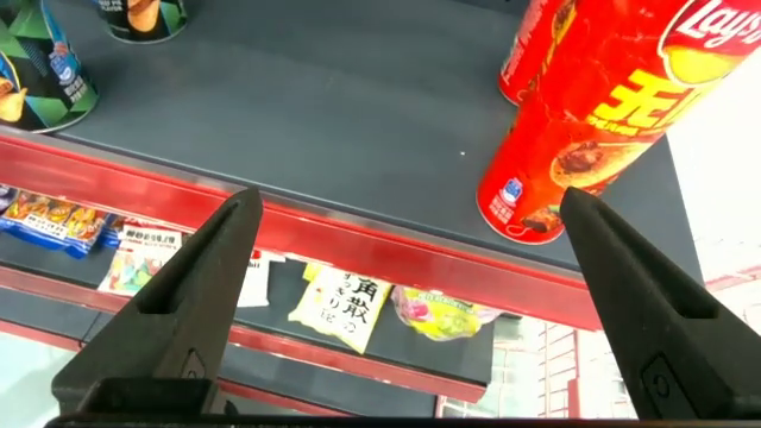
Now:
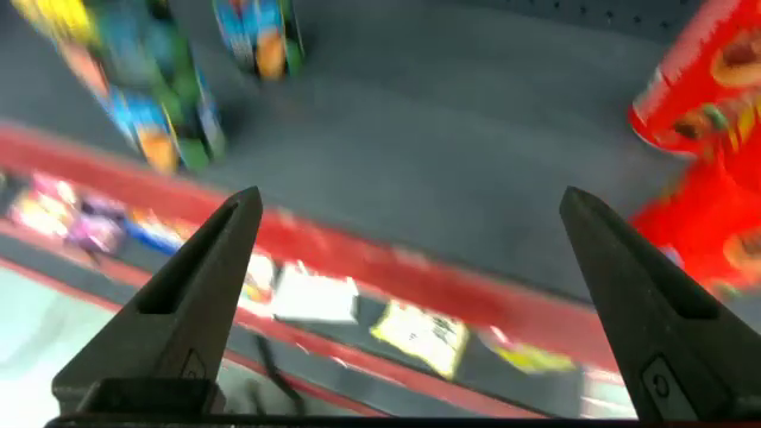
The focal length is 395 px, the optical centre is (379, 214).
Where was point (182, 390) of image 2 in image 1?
on the gripper
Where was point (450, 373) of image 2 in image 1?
[363, 349]
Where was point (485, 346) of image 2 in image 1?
[399, 318]
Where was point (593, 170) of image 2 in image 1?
[466, 125]
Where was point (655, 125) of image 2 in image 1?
[515, 84]
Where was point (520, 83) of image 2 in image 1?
[403, 50]
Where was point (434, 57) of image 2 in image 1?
[322, 24]
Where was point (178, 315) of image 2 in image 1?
on the gripper
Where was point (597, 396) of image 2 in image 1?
[500, 355]
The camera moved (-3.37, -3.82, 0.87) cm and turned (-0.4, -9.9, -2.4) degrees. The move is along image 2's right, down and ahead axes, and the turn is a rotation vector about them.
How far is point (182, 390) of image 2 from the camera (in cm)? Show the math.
Match in image 1: it moves with the camera, so can't triangulate
Depth ≈ 6.3 cm
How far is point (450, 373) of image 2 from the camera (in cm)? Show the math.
Match in image 1: (363, 349)
Lens distortion: small
Without the rotation = (363, 349) rotated by (0.4, 9.9, 2.4) degrees = (426, 347)
Parallax in y = 347 - 373 = -26 px
Pixels from centre = 347 - 214 = 133 px
Depth = (focal length * move down - pixels from centre * move ahead) / parallax = (395 * (-3.82) - 133 * 0.87) / (-26) = (-1508.9 - 115.71) / (-26) = -1624.61 / (-26) = 62.5 cm
